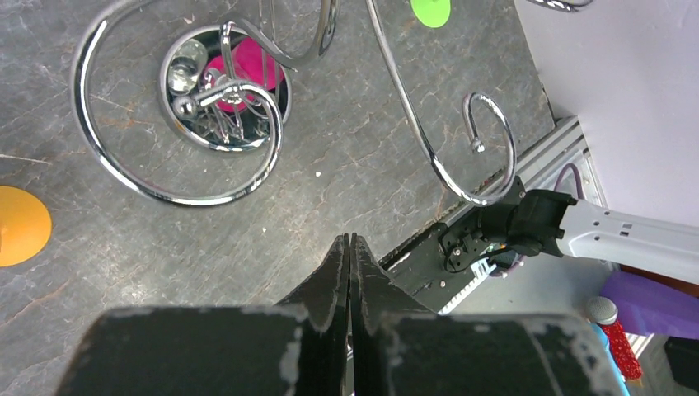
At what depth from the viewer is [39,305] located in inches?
13.43

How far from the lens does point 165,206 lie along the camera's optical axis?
15.22 inches

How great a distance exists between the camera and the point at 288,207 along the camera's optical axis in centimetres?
44.8

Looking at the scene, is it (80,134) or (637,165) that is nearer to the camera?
(80,134)

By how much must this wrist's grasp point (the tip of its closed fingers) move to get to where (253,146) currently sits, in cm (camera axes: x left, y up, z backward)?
(11.8, 8.1, -26.9)

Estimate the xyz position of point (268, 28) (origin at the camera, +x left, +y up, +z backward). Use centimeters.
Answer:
(10.5, 20.7, -42.9)

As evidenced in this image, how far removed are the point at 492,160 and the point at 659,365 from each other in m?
2.953

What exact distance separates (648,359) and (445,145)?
9.478 feet

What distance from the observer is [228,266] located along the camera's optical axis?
0.418m

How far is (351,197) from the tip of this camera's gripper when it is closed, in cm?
33.7

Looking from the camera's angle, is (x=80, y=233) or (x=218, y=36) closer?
(x=80, y=233)

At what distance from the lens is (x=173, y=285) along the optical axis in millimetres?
392

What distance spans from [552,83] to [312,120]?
0.488m

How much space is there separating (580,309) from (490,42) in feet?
1.817

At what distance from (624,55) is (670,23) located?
6.8 centimetres

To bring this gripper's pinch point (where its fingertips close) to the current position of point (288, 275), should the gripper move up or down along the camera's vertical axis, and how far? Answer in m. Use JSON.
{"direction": "down", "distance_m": 0.077}

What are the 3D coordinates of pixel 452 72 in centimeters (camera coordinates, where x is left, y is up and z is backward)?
(-15.3, 20.0, -55.7)

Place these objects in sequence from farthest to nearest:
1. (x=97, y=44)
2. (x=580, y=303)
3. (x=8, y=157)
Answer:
(x=580, y=303)
(x=97, y=44)
(x=8, y=157)

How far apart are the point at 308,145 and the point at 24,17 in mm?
295

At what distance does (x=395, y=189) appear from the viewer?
51.8 centimetres

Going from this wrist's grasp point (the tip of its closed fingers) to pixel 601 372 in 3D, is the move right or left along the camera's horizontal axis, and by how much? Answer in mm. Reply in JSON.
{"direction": "right", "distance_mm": 23}

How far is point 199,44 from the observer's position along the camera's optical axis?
0.390 meters

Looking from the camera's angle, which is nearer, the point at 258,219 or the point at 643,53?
the point at 258,219

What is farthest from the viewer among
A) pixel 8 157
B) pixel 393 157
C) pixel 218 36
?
pixel 393 157

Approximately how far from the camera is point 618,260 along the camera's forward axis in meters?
0.415

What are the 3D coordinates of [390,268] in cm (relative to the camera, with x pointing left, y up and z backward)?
(-5.0, -10.0, -51.7)

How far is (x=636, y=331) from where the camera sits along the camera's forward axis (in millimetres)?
717
